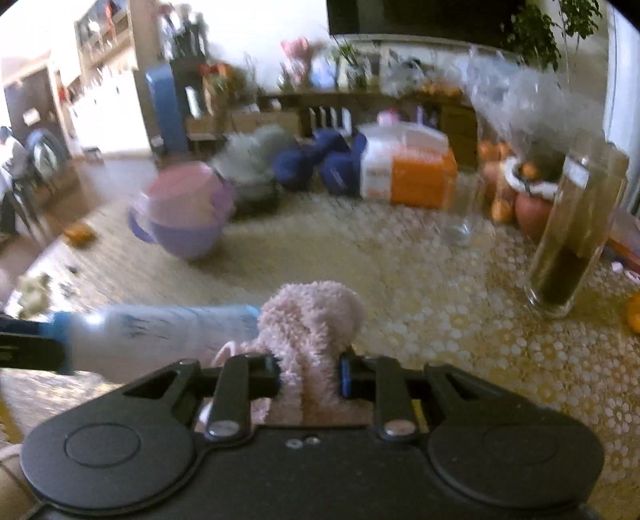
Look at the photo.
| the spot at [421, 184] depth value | 37 cm |
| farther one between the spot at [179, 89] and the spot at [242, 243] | the spot at [179, 89] |
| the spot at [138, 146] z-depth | 266 cm |
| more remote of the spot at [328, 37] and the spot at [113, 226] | the spot at [328, 37] |
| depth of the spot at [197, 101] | 199 cm |
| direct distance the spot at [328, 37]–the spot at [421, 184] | 182 cm |
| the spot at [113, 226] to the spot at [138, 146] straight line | 301 cm |
